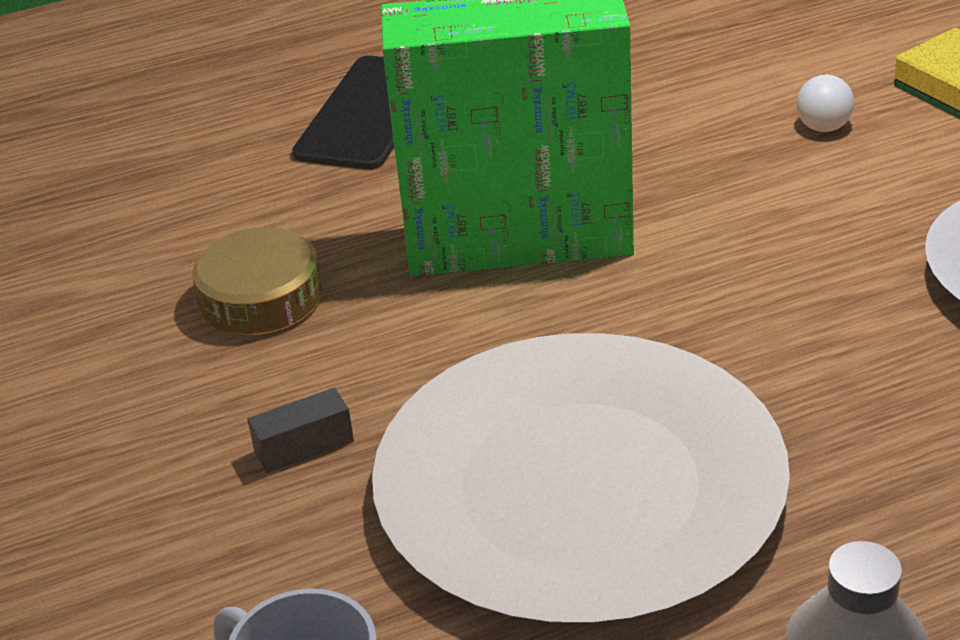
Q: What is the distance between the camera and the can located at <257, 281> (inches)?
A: approx. 43.4 inches
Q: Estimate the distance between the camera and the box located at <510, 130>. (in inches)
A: approx. 42.7 inches
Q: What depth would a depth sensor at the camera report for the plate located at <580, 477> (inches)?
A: approx. 38.5 inches
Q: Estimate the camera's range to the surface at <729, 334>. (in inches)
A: approx. 42.4 inches
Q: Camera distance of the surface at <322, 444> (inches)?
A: approx. 39.8 inches
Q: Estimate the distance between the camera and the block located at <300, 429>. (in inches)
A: approx. 39.3 inches
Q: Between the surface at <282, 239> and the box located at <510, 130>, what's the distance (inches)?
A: approx. 7.0 inches
